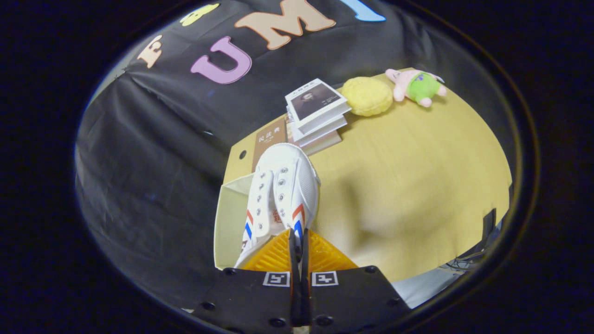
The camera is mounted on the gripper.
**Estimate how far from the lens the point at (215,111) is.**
30.1 inches

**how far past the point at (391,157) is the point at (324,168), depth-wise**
4.0 inches

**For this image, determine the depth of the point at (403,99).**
14.9 inches

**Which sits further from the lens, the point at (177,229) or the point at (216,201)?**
The point at (216,201)

